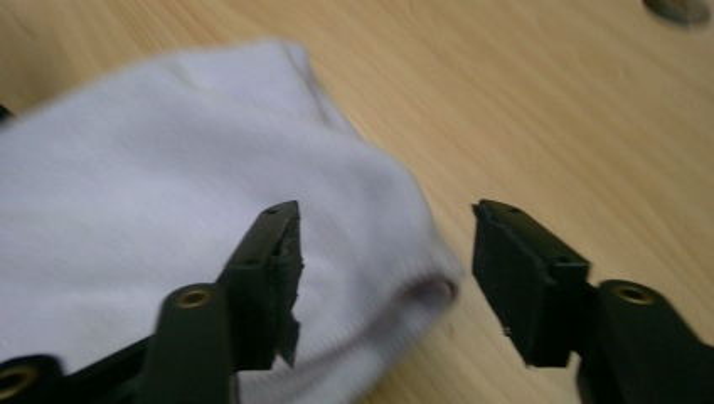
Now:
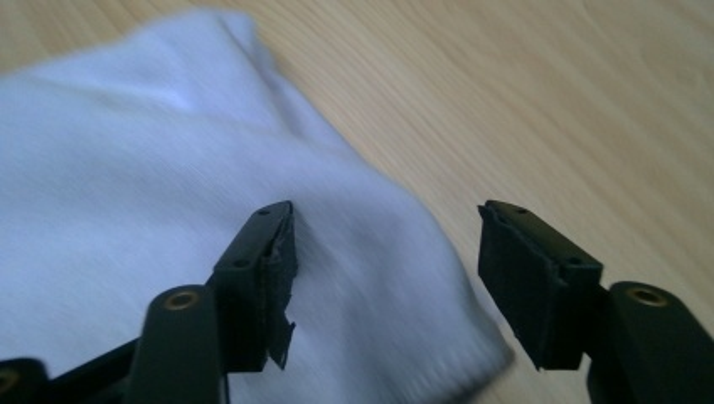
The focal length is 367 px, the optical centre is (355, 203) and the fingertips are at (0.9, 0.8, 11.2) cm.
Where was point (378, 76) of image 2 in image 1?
[385, 69]
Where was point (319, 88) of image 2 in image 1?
[342, 77]
